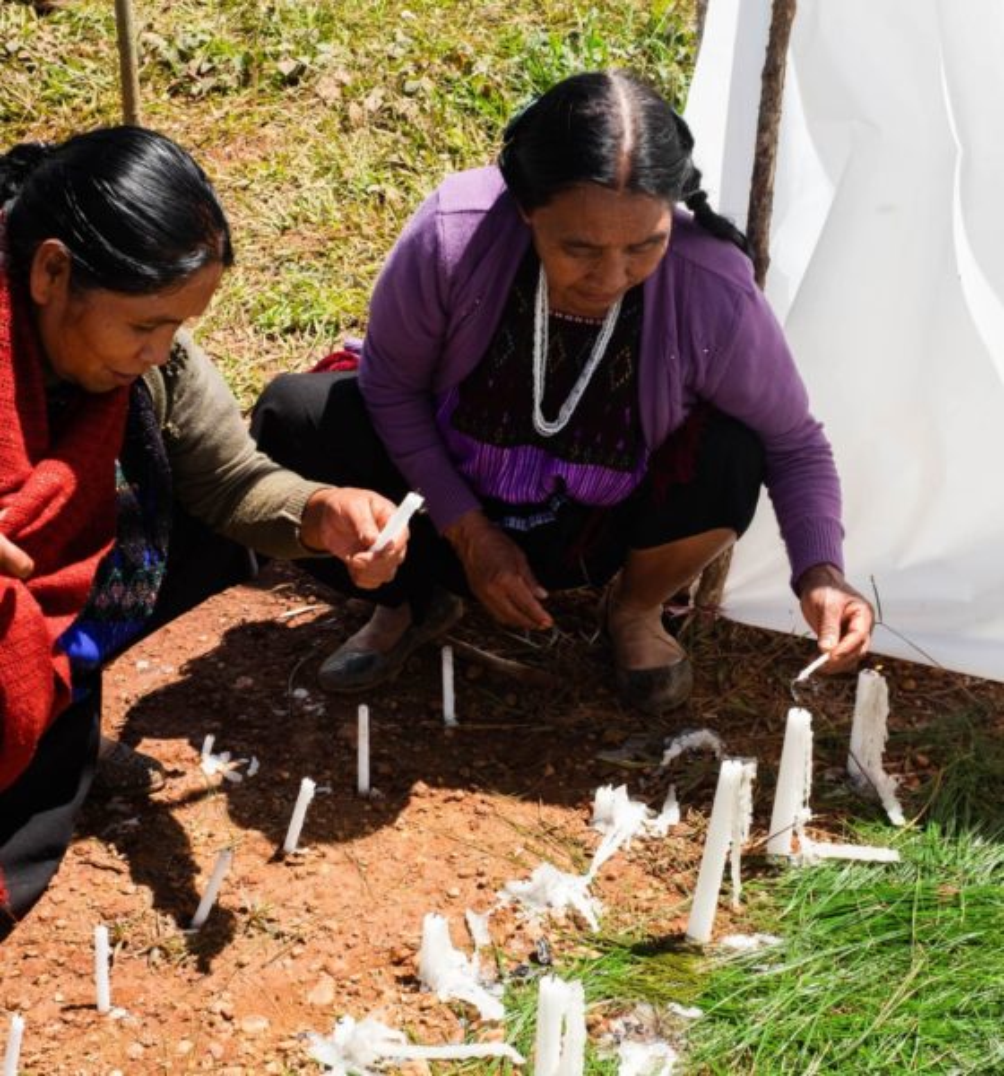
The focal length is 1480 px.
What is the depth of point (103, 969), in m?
2.012
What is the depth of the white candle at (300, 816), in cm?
226.0
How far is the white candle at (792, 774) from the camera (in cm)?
223.8
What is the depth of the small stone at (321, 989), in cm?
207.0
